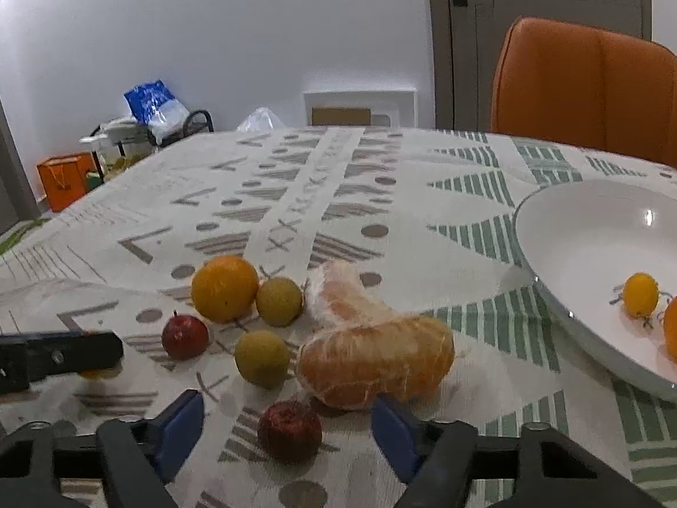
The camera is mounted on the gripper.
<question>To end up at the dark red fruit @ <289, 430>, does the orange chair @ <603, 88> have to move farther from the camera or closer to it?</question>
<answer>closer</answer>
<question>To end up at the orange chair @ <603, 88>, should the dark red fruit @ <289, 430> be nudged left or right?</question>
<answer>right</answer>
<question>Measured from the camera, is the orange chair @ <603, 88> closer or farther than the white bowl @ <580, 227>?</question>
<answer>farther</answer>
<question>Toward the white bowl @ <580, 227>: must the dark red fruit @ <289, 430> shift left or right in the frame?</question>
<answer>right</answer>
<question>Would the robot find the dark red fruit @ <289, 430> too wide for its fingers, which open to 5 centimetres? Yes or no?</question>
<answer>no</answer>
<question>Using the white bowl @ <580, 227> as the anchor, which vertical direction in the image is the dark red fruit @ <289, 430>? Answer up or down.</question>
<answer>down</answer>
